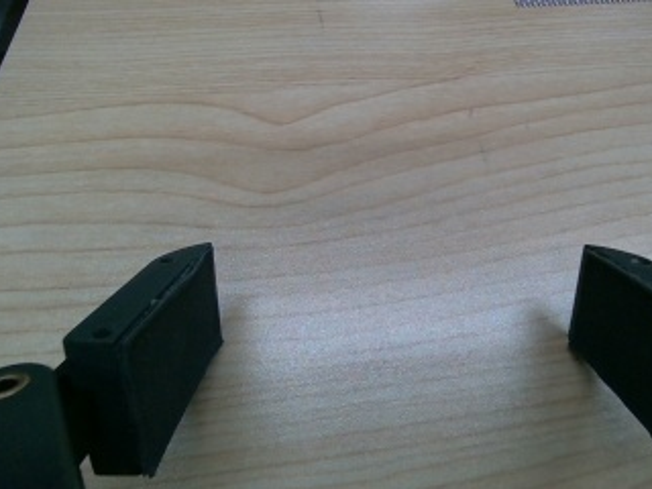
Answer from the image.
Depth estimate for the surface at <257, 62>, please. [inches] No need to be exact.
6 in.
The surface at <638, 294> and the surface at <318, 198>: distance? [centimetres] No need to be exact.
8 cm.
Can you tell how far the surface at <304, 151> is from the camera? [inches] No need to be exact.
5 in.
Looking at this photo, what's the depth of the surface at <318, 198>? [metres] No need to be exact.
0.12 m.
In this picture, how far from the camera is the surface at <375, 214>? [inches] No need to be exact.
5 in.
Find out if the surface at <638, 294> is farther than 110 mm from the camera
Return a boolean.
False
